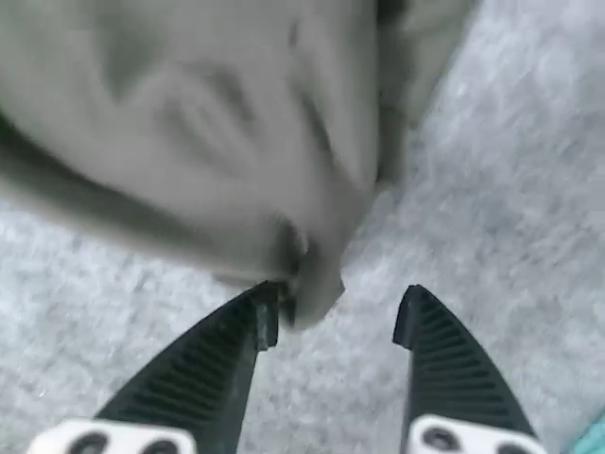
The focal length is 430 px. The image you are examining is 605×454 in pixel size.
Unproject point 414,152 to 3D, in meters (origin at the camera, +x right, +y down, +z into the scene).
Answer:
(0.034, -0.025, 0.142)

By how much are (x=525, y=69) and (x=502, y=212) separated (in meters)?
0.047

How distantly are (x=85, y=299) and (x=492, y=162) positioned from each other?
0.161m

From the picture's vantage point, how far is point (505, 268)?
0.525 ft

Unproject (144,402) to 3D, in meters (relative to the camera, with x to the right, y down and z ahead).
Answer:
(-0.032, 0.033, 0.082)

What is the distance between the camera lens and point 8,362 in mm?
186

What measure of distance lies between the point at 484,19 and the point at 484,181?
0.050 metres

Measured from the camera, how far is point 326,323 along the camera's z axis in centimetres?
17.2

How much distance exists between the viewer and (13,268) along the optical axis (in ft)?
0.541

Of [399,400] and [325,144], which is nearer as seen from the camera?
[325,144]

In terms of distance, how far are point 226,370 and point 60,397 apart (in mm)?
143

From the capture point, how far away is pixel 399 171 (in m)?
0.144

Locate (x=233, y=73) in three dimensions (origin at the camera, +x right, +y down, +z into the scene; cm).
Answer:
(-2.1, -4.3, 11.8)

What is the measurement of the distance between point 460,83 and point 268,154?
64 millimetres

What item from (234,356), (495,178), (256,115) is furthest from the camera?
(495,178)

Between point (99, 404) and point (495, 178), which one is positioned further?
point (99, 404)

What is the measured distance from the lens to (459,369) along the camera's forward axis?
0.094 m

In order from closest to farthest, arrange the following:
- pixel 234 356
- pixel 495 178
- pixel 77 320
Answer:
pixel 234 356
pixel 495 178
pixel 77 320

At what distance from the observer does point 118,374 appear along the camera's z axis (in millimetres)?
186

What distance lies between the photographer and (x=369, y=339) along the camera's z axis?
175mm

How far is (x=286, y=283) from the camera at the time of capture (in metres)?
0.143

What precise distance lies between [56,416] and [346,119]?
0.192 m

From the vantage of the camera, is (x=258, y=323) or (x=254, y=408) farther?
(x=254, y=408)
